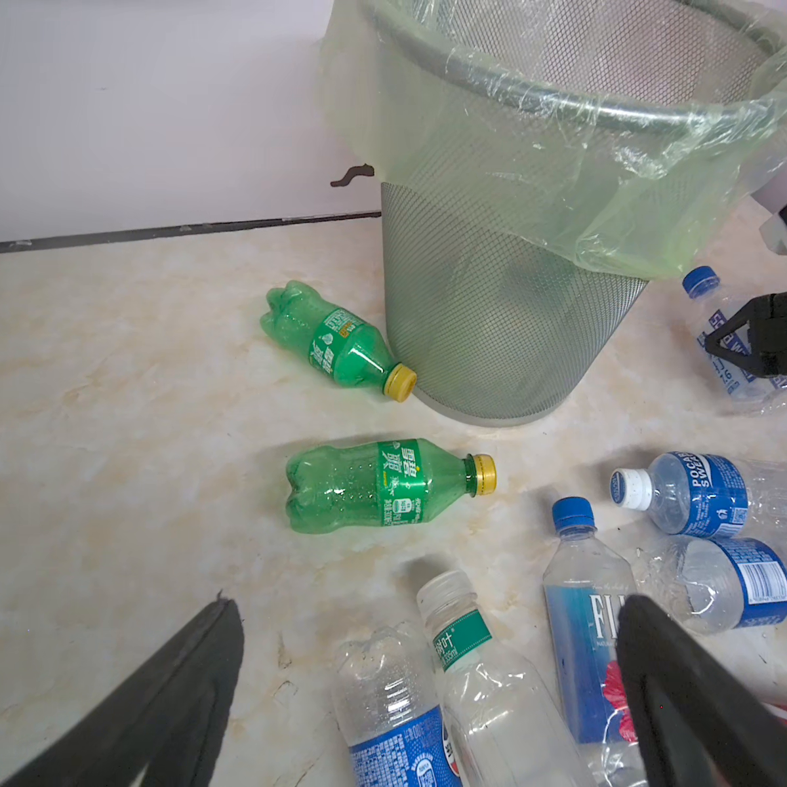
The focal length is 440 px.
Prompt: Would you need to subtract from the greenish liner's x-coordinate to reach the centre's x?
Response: yes

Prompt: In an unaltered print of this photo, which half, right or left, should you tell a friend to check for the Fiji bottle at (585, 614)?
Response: right

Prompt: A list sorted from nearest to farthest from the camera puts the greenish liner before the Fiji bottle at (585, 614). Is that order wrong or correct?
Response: correct

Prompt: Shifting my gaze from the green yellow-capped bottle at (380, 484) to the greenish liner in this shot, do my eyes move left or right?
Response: right

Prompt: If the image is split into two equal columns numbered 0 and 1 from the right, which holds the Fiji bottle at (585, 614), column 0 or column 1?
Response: column 0

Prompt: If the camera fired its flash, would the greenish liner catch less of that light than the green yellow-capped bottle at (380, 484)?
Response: no

